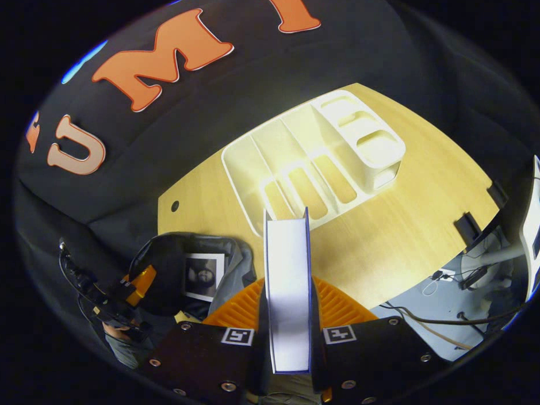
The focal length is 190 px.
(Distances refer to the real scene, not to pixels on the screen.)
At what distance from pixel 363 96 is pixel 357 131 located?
1.324 ft

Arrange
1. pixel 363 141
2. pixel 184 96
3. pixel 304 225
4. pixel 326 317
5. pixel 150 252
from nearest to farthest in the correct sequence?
1. pixel 326 317
2. pixel 304 225
3. pixel 363 141
4. pixel 150 252
5. pixel 184 96

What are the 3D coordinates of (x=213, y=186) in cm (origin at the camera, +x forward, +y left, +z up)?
(67.4, 21.5, 7.0)

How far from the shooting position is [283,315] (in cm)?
11.2

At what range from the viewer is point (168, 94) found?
0.41 meters

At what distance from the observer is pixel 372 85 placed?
0.59 meters

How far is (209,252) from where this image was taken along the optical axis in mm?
499

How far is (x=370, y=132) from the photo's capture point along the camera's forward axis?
0.981 feet

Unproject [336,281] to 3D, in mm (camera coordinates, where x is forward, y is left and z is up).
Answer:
(351, -143, -196)

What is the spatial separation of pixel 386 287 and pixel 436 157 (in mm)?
402

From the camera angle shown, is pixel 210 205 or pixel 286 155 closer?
pixel 286 155

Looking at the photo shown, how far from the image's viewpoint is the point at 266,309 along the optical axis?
98mm

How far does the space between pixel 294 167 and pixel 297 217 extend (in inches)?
6.56

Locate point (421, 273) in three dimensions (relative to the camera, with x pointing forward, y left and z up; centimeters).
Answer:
(26.7, -31.8, -17.2)

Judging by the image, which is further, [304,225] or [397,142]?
[397,142]

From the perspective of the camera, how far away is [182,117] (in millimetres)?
517

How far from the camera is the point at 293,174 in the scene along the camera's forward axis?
20.24 inches

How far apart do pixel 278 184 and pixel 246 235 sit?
0.605ft

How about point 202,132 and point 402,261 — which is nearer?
point 402,261

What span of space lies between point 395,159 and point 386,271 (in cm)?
26.0

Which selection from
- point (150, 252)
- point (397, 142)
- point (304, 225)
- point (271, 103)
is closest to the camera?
point (304, 225)

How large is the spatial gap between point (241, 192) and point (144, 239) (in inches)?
27.27

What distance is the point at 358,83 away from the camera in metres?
0.58
